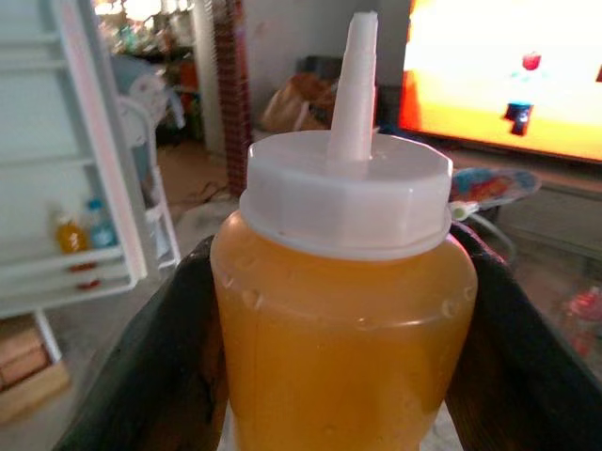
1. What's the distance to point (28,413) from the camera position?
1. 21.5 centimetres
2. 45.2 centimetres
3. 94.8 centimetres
3
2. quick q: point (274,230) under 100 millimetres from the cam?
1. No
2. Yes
2
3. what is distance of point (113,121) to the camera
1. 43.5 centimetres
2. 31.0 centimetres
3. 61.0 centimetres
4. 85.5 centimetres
4
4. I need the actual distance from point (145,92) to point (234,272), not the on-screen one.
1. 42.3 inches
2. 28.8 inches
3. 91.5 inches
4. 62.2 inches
1
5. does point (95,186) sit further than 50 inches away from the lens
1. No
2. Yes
1
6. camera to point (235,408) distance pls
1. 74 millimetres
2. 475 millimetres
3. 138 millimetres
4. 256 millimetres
1
